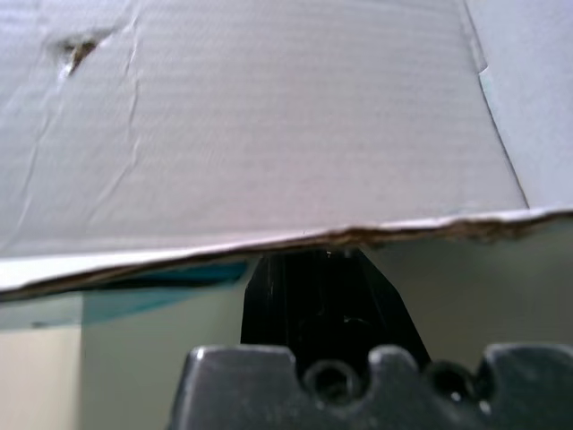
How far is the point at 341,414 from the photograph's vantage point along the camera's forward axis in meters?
0.05

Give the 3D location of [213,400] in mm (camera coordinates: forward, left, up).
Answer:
(51, 10, -27)

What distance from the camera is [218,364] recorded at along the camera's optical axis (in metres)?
0.06

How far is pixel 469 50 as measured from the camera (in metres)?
0.14

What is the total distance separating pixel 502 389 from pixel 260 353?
0.04 m

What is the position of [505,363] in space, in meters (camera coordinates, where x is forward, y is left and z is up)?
(0.057, -0.037, -0.024)

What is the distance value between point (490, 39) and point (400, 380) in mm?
142

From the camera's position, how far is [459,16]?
13.8 cm

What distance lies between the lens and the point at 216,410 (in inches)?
1.97

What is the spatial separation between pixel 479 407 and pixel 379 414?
0.64 inches

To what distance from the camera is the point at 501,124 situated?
13.1 centimetres

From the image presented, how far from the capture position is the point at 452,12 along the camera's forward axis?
0.14 meters

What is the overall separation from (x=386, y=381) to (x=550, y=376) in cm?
2.7

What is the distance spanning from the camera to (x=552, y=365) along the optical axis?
5.7 centimetres

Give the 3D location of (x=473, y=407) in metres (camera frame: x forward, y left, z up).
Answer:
(0.053, -0.029, -0.029)

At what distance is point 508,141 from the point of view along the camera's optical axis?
129 mm
